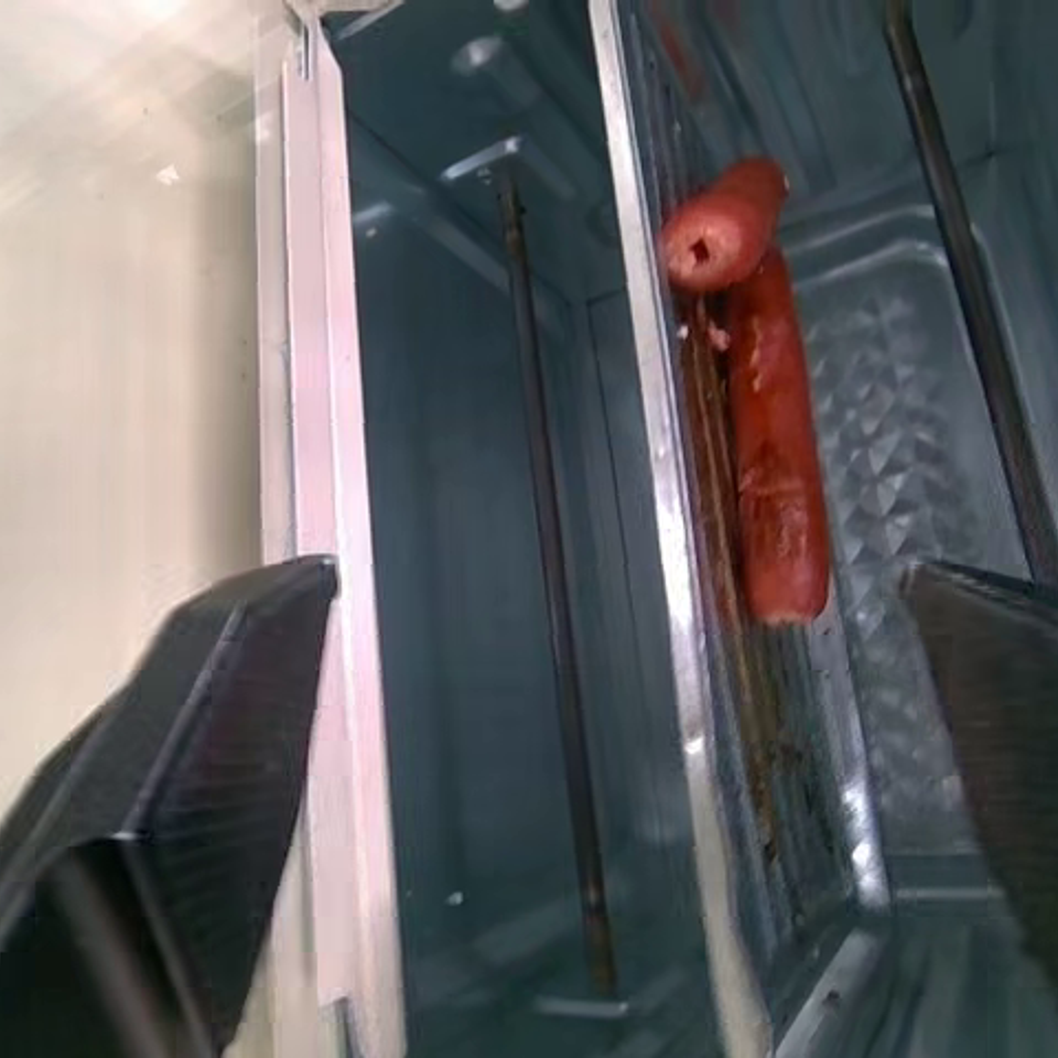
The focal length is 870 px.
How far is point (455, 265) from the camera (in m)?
0.298
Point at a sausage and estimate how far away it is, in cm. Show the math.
Position in the image: (770, 391)
Opposite edges: (736, 439), (815, 432)
Apparent span = sqrt((815 - 736)^2 + (439 - 432)^2) = 79 px
True span: about 1.7 cm
Distance = focal length * true span / apparent span = 870 * 1.7 / 79 = 18.7 cm
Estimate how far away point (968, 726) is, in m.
0.086
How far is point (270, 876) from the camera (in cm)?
7.4
